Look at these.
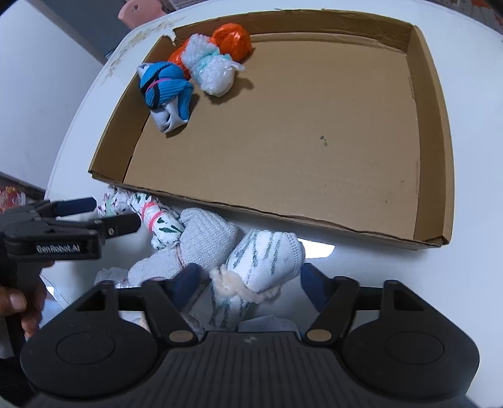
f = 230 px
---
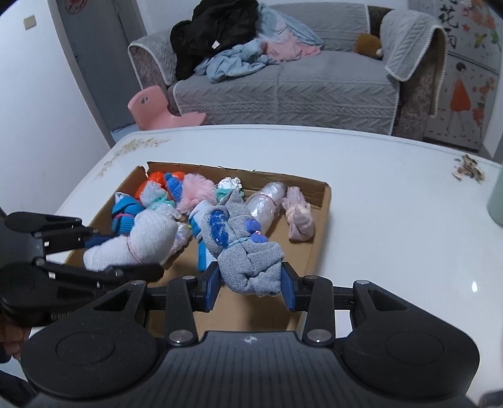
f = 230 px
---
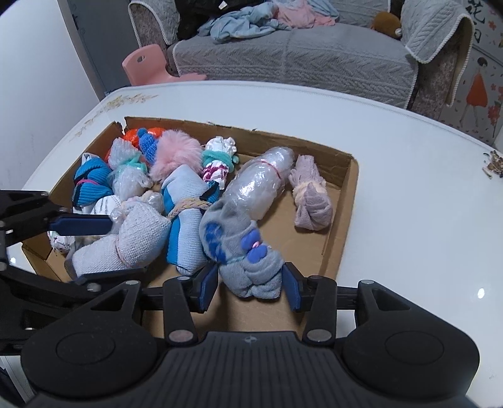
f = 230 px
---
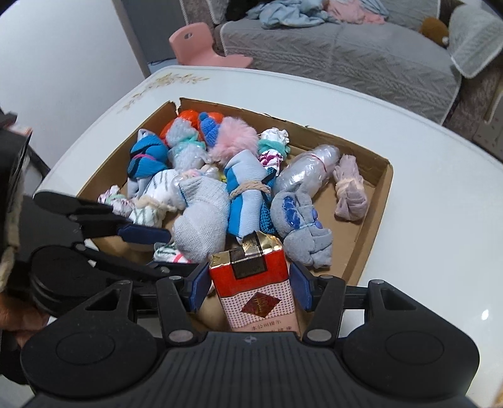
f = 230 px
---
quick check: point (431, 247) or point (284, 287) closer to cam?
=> point (284, 287)
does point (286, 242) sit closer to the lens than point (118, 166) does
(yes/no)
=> yes
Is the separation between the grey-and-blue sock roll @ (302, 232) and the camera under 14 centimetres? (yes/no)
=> no
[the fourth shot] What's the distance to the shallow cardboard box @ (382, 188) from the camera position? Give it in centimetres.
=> approx. 19.1 centimetres
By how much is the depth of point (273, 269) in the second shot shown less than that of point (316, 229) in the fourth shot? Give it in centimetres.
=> 5.3 centimetres
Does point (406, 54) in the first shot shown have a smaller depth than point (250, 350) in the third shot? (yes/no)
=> no
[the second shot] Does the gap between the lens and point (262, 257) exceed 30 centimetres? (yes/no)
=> no
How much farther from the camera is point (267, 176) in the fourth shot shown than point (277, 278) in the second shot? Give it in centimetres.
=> 8.5 centimetres
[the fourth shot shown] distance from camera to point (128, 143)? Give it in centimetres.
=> approx. 24.4 centimetres
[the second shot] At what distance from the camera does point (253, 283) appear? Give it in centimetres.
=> approx. 12.1 centimetres
